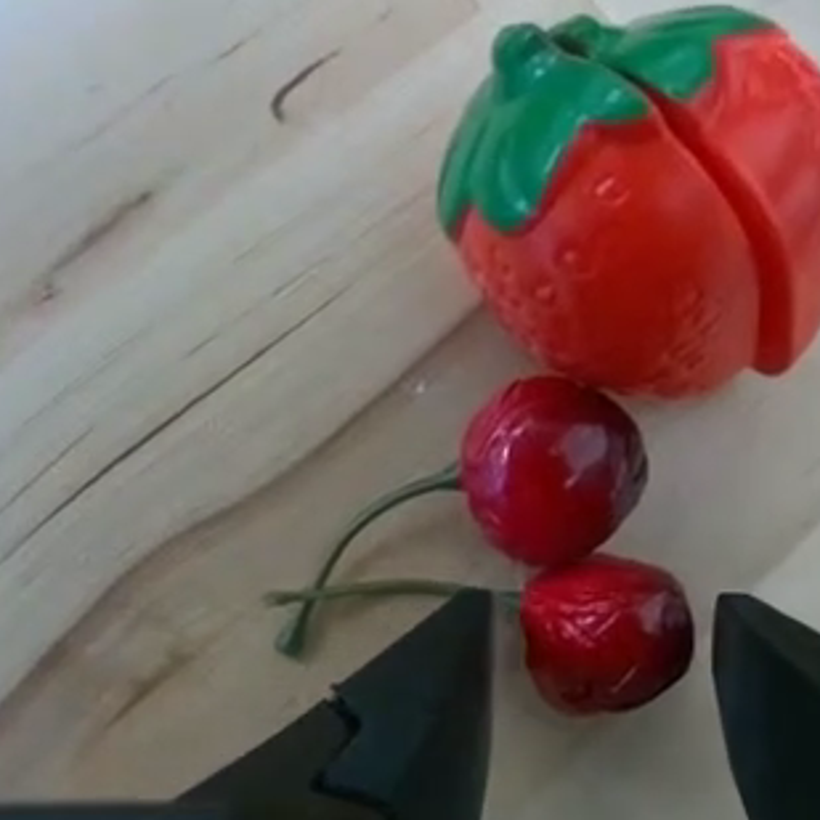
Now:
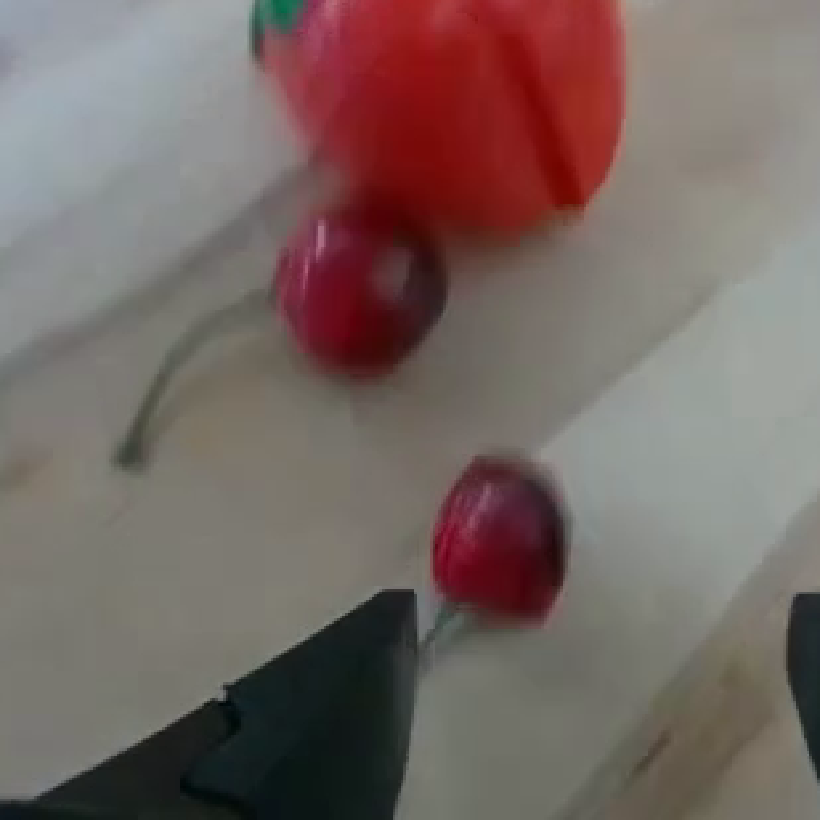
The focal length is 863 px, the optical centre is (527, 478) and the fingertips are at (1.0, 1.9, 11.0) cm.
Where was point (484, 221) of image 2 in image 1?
[684, 389]
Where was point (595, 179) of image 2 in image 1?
[807, 338]
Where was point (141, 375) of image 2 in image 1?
[307, 559]
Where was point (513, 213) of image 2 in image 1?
[716, 377]
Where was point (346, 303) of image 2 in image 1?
[540, 498]
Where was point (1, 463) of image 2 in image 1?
[158, 653]
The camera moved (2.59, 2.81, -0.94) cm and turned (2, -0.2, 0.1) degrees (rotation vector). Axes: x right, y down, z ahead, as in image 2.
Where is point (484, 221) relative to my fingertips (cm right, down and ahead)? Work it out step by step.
In image 1: (684, 389)
Lens distortion: small
Corrected for the turn = (684, 389) rotated by (-2, 0.2, -0.1) degrees = (687, 419)
Disparity in x = 687 - 484 = 203 px
Pixels from centre = 687 - 527 = 160 px
Depth = (focal length × move right - pixels from centre × move ahead) / disparity = (863 × 2.59 - 160 × (-0.94)) / 203 = (2235.17 - (-150.4)) / 203 = 2385.57 / 203 = 11.8 cm
Right of the camera = (x - centre x) × depth / focal length = (484 - 527) × 11.8 / 863 = -0.6 cm
Down from the camera = (y - centre y) × depth / focal length = (221 - 478) × 11.8 / 863 = -3.5 cm
Offset = (right, down, depth) - fingertips = (-0.6, -3.5, 11.8) - (1.0, 1.9, 11.0) = (-1.6, -5.4, 0.8) cm
Between the fingers? no
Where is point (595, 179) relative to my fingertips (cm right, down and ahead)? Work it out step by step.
In image 1: (807, 338)
Lens distortion: small
Corrected for the turn = (807, 338) rotated by (-2, 0.2, -0.1) degrees = (809, 368)
Disparity in x = 809 - 595 = 214 px
Pixels from centre = 809 - 527 = 282 px
Depth = (focal length × move right - pixels from centre × move ahead) / disparity = (863 × 2.59 - 282 × (-0.94)) / 214 = (2235.17 - (-265.08)) / 214 = 2500.25 / 214 = 11.7 cm
Right of the camera = (x - centre x) × depth / focal length = (595 - 527) × 11.7 / 863 = 0.9 cm
Down from the camera = (y - centre y) × depth / focal length = (179 - 478) × 11.7 / 863 = -4.1 cm
Offset = (right, down, depth) - fingertips = (0.9, -4.1, 11.7) - (1.0, 1.9, 11.0) = (-0.1, -6.0, 0.7) cm
Between the fingers? no
